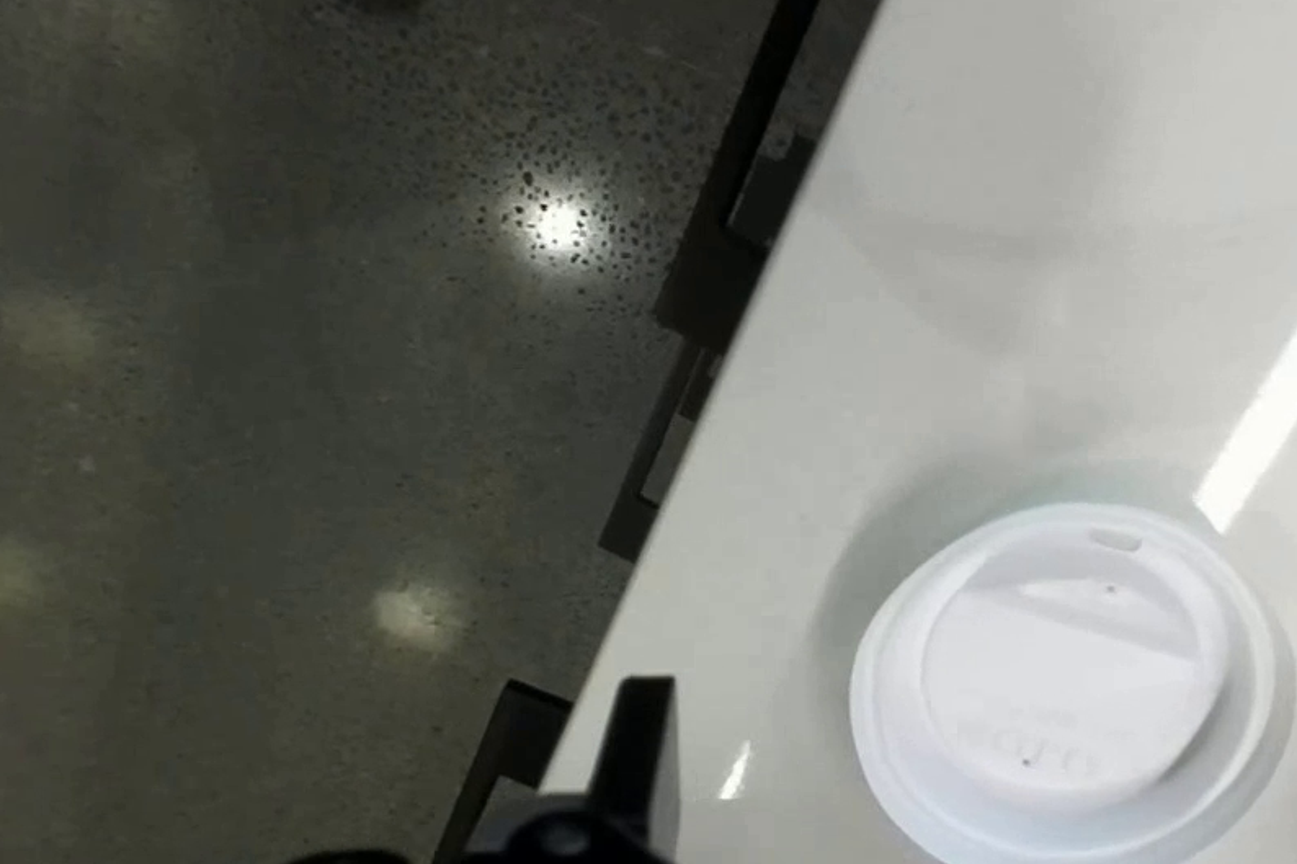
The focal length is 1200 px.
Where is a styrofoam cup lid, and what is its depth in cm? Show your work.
Position in the image: (1069, 703)
Edges: (893, 818), (1243, 584)
Apparent span = √((1243 − 893)² + (818 − 584)²) = 421 px
Real span ≈ 9.3 cm
Distance from the camera = focal length × real span / apparent span = 1200 × 9.3 / 421 = 26.5 cm
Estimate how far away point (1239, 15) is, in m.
0.22
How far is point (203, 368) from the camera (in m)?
1.21
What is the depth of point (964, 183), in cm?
23.2
